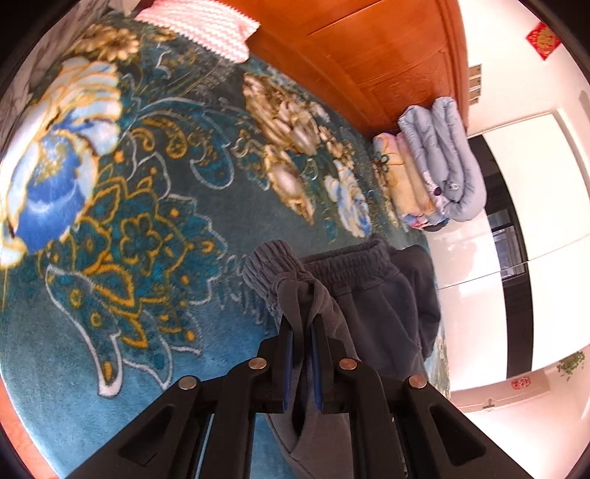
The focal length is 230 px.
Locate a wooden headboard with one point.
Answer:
(372, 55)

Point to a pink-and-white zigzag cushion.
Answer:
(206, 29)

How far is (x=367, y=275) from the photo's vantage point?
22.6 cm

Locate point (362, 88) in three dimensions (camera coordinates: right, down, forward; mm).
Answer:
(204, -532, 538)

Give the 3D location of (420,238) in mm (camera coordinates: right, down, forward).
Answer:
(739, -116, 1209)

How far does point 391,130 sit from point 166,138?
948 millimetres

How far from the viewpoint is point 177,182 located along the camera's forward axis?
171 mm

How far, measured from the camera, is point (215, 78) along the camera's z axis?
0.762 ft

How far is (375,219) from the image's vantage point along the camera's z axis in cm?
59.2

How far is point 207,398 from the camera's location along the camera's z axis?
63mm

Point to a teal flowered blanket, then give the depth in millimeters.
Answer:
[155, 206], 149 millimeters

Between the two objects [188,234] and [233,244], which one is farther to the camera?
[233,244]

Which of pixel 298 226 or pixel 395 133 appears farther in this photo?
pixel 395 133

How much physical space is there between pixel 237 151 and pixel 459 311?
6.204 feet

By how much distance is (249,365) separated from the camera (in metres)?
0.076

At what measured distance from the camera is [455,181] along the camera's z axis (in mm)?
605

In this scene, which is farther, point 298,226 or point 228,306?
point 298,226

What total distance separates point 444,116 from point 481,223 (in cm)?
110.5

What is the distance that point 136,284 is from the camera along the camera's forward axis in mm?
124

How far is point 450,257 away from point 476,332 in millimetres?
689
